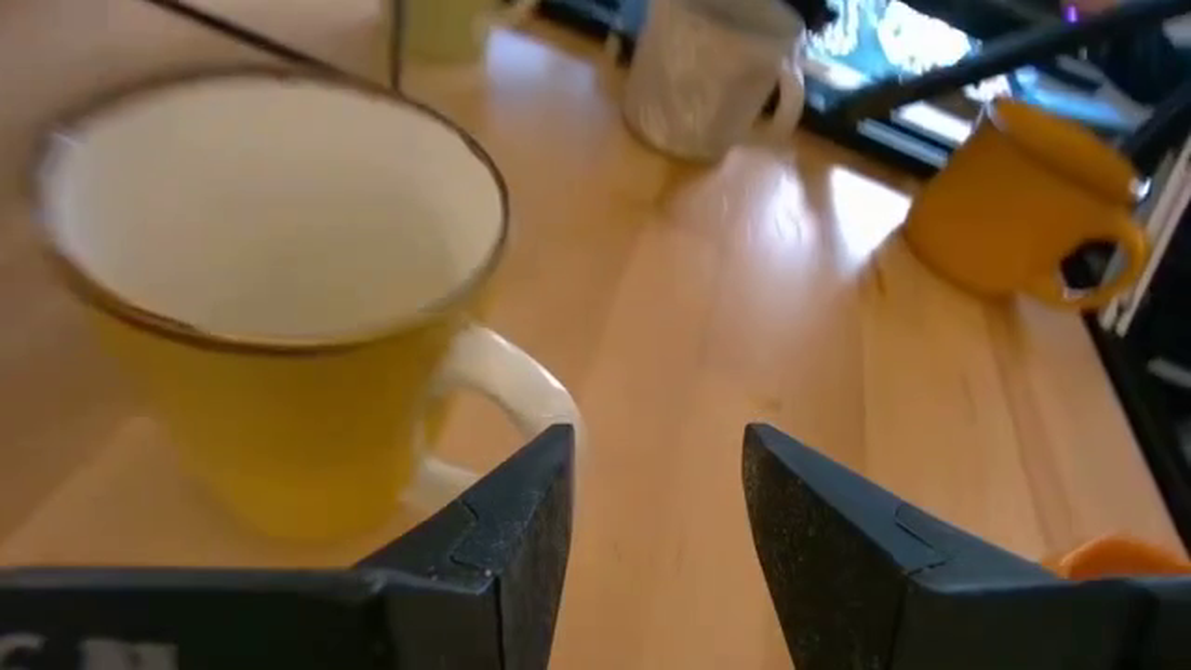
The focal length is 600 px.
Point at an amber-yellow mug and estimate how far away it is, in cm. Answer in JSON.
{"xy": [1031, 194], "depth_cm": 36.8}
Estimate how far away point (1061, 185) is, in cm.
35.7
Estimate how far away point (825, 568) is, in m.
0.074
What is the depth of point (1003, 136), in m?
0.370
